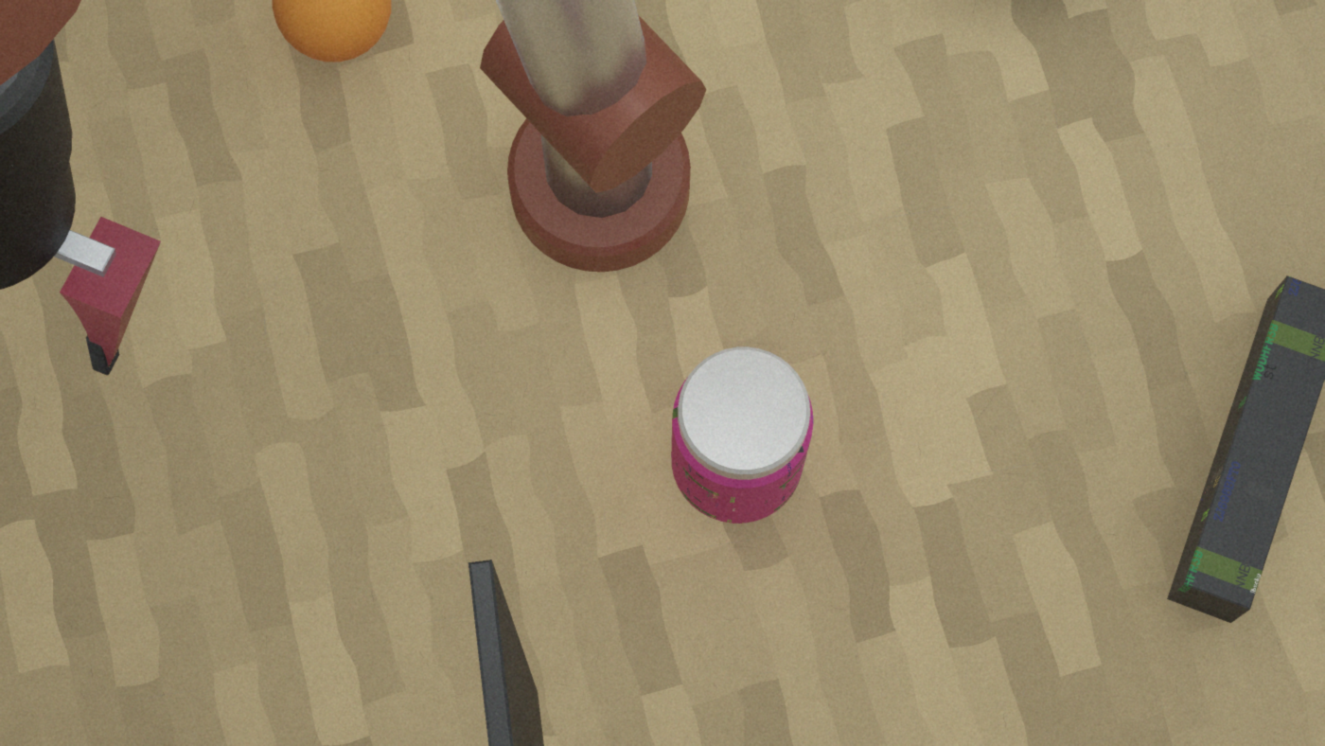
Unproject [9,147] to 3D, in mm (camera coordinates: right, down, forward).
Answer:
(-195, -67, 706)

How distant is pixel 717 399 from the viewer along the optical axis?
3.837 feet

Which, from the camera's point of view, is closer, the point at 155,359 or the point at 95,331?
the point at 95,331

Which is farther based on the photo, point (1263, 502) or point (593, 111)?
point (1263, 502)

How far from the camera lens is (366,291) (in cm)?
130.0

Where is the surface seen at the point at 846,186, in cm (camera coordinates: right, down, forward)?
(10.3, -10.4, 131.7)

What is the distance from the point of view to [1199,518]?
1.25 m

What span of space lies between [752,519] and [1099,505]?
0.19m

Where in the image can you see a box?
[1256, 455]

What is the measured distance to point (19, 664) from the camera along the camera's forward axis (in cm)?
124.4

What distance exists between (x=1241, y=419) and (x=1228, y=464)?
2.5 cm

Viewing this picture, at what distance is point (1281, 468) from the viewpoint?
1230 mm

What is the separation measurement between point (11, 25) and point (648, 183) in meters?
0.66

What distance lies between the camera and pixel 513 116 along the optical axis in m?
1.33

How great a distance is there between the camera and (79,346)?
4.236 feet

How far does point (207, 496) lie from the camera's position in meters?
1.27

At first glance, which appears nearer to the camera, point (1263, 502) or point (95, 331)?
point (95, 331)

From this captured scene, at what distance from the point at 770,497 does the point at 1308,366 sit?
294 millimetres
